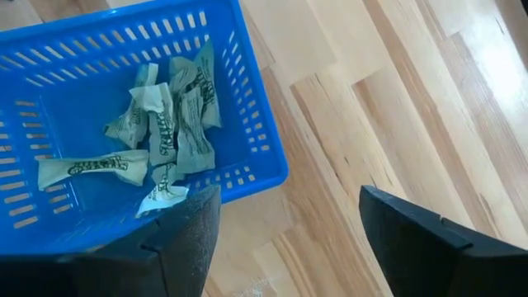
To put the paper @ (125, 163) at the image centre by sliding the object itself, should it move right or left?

right

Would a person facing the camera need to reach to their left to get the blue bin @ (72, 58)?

no

